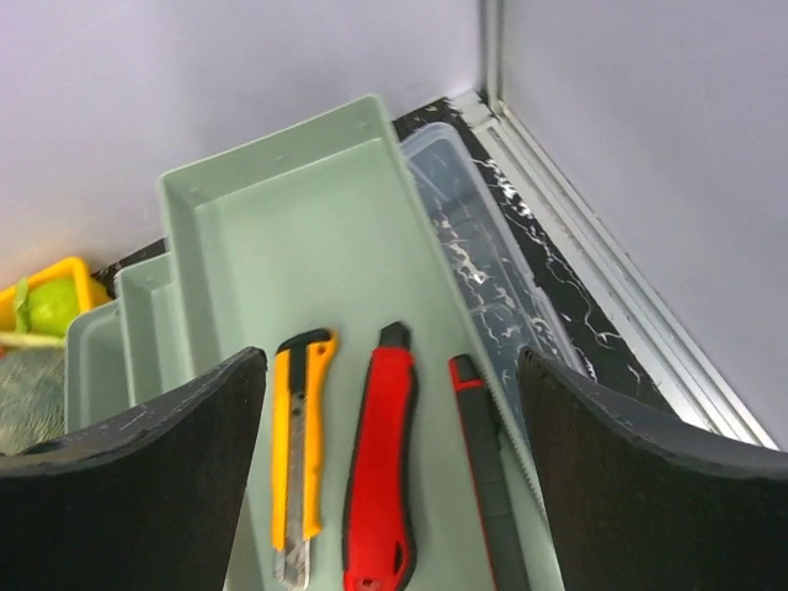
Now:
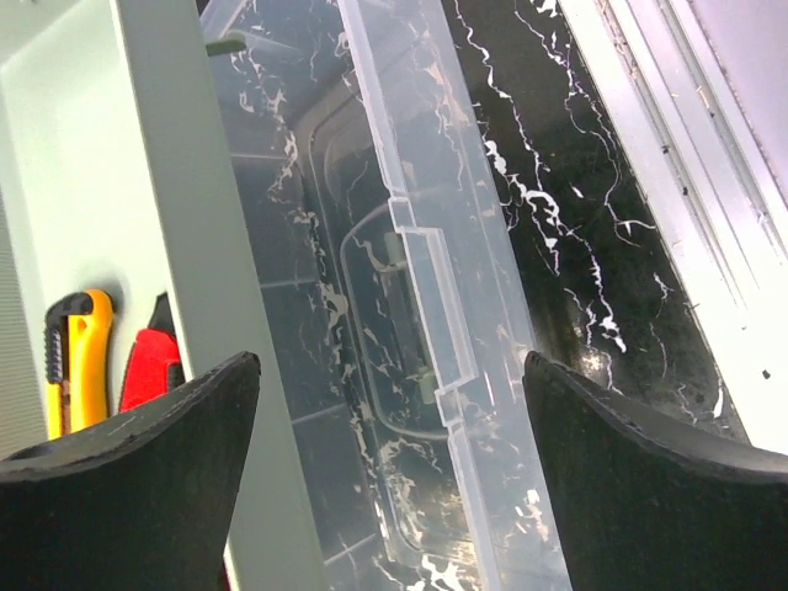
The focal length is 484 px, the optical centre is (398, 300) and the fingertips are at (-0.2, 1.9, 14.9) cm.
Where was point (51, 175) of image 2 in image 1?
[264, 257]
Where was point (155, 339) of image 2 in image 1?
[392, 353]
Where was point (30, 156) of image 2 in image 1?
[241, 244]
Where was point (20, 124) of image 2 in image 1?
[235, 226]
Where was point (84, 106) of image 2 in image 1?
[305, 214]
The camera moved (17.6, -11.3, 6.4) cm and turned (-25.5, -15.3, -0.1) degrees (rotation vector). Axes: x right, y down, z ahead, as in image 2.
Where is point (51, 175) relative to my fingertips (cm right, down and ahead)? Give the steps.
In image 1: (264, 257)
Lens distortion: small
With the camera's turn undone = (264, 257) rotated by (25.5, 15.3, 0.1) degrees = (389, 20)
Parallax in x = 389 - 51 = 338 px
Pixels from centre = 389 - 398 = -9 px
Depth = (focal length * move right - pixels from centre * move ahead) / parallax = (484 * 17.6 - (-9) * 6.4) / 338 = (8518.4 - (-57.6)) / 338 = 8576 / 338 = 25.4 cm
Right of the camera: about -18.5 cm
Down from the camera: about -6.7 cm
Offset = (right, down, depth) - fingertips = (-18.5, -6.7, 25.4) - (-0.2, 1.9, 14.9) = (-18.3, -8.6, 10.5) cm
Between the fingers? no
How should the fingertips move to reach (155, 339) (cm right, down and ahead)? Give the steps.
In image 1: (392, 353)
Lens distortion: small
With the camera's turn undone = (392, 353) rotated by (25.5, 15.3, 0.1) degrees = (530, 128)
Parallax in x = 530 - 155 = 375 px
Pixels from centre = 530 - 398 = 132 px
Depth = (focal length * move right - pixels from centre * move ahead) / parallax = (484 * 17.6 - 132 * 6.4) / 375 = (8518.4 - 844.8) / 375 = 7673.6 / 375 = 20.5 cm
Right of the camera = (x - centre x) * depth / focal length = (155 - 398) * 20.5 / 484 = -10.3 cm
Down from the camera = (y - centre y) * depth / focal length = (339 - 300) * 20.5 / 484 = 1.7 cm
Offset = (right, down, depth) - fingertips = (-10.3, 1.7, 20.5) - (-0.2, 1.9, 14.9) = (-10.1, -0.2, 5.6) cm
Between the fingers? no
